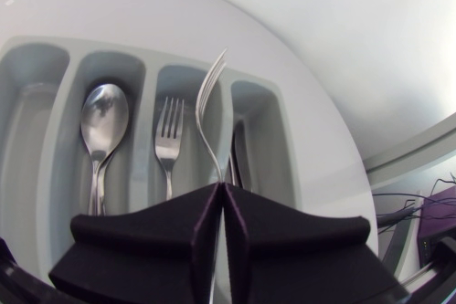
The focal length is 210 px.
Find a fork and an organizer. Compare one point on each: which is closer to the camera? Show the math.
Fork: pixel (170, 125), depth ≈ 18.5 cm
Organizer: pixel (54, 80), depth ≈ 14.4 cm
Depths: 14.4 < 18.5
Answer: organizer
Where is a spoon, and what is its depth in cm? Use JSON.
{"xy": [105, 110], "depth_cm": 15.6}
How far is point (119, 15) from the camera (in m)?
0.23
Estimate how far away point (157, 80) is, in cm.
16.3
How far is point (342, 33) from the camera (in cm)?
36.8
